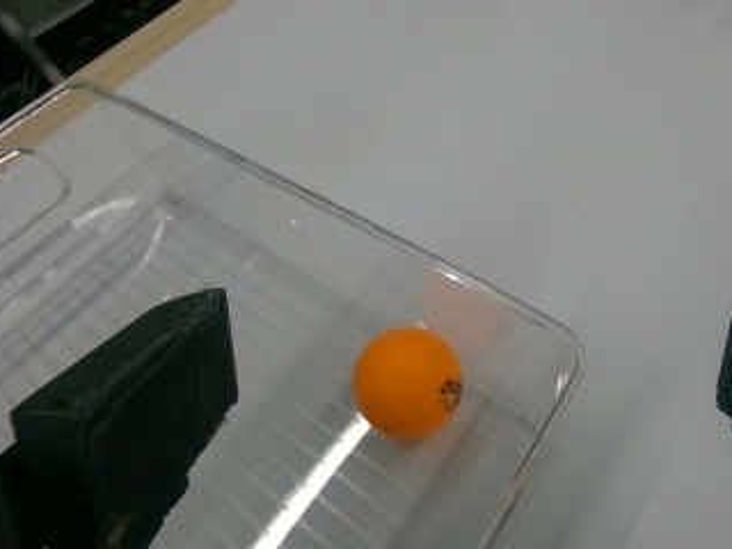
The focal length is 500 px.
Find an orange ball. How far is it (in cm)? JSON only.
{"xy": [406, 378], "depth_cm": 16.4}
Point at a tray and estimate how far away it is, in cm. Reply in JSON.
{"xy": [113, 216], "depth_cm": 28.2}
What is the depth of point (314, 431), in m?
0.200
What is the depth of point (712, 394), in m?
0.190
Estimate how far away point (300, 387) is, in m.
0.211
